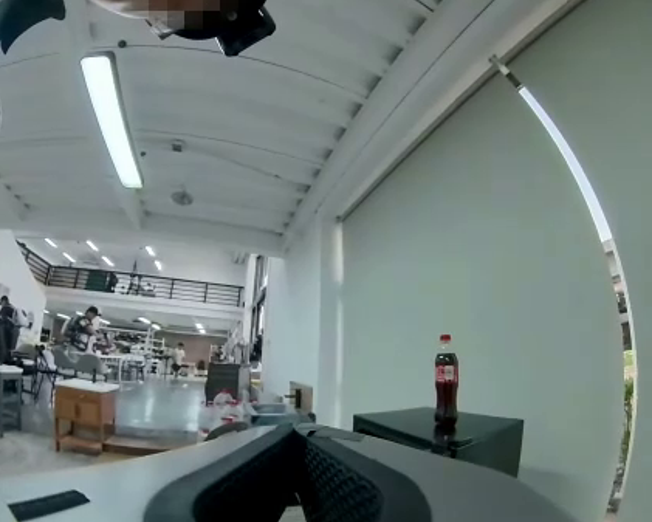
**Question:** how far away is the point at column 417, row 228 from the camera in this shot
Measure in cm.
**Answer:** around 136.3 cm

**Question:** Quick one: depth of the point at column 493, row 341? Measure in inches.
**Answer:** around 32.0 in

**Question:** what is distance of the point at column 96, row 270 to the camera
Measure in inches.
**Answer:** around 131.0 in

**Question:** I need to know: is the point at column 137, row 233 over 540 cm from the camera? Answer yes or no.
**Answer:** no

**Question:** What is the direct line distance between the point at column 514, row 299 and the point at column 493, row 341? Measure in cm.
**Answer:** around 18.5 cm

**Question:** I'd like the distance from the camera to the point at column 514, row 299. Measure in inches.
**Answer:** around 30.8 in

